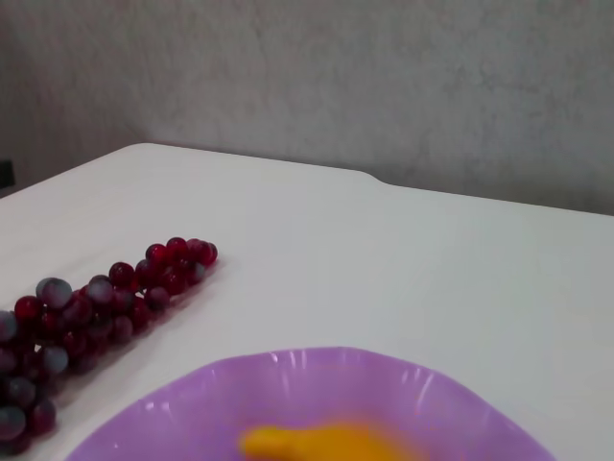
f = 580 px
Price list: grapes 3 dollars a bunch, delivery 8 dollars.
Q1. The spot at pixel column 294, row 303 — depth? (in millimeters)
A1. 452

Q2. Are the camera and the spot at pixel column 138, row 113 more than 2000 mm apart?
A2. No.

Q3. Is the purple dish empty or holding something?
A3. Holding something

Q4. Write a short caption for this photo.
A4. A bunch of dark red grapes lies on a white surface near a purple dish with something yellow-orange in it.

Q5. For this image, is the spot at pixel column 1, row 29 less than 700 mm away from the camera?
A5. No.

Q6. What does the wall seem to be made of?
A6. Concrete or grey plaster

Q7. Which object has the greater depth, the spot at pixel column 531, row 137 or the grape at column 87, row 307?
A7. spot at pixel column 531, row 137

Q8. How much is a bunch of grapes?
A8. 3 dollars

